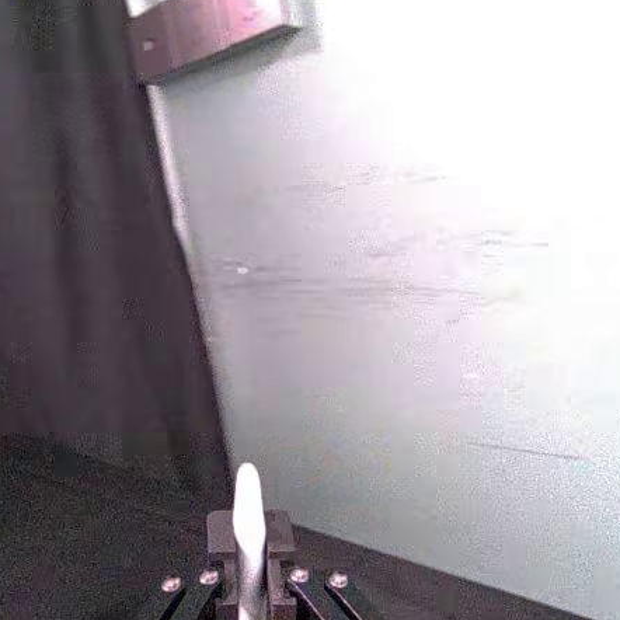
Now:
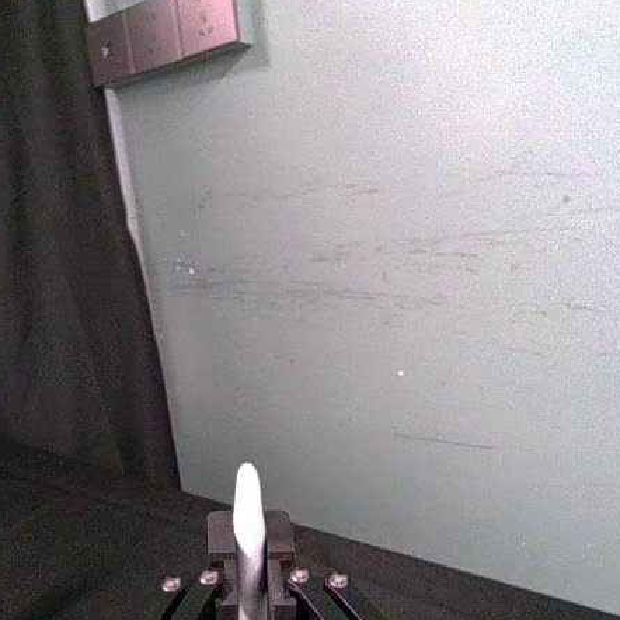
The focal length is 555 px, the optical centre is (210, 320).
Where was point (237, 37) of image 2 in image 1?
[285, 20]
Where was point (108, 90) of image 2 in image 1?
[152, 86]
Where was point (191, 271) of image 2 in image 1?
[241, 270]
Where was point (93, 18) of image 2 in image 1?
[134, 13]
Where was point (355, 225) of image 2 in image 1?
[416, 216]
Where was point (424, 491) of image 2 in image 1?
[497, 504]
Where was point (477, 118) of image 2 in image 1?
[556, 92]
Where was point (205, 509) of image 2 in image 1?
hidden
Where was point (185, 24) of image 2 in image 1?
[229, 10]
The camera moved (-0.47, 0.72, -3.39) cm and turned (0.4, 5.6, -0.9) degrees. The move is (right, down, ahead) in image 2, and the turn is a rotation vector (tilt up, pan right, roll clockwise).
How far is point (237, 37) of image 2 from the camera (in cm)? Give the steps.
Match in image 1: (285, 20)
Lens distortion: small
Without the rotation = (285, 20) rotated by (-0.4, -5.6, 0.9) degrees = (235, 28)
Parallax in y = 28 - 37 = -9 px, too small to triangulate
Depth ≈ 67.9 cm
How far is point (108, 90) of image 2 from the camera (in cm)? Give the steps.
Match in image 1: (152, 86)
Lens distortion: small
Without the rotation = (152, 86) rotated by (-0.4, -5.6, 0.9) degrees = (100, 86)
Parallax in x = 100 - 108 = -8 px, too small to triangulate
Depth ≈ 84.7 cm
